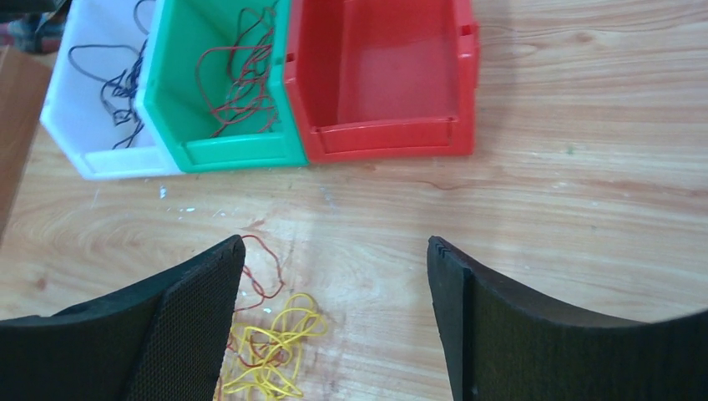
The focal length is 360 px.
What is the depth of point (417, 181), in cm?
27.4
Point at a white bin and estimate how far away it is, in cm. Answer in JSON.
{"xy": [104, 22], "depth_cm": 35.6}
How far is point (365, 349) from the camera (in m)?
0.26
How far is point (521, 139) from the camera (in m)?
0.26
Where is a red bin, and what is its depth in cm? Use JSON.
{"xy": [381, 58], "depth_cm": 30.8}
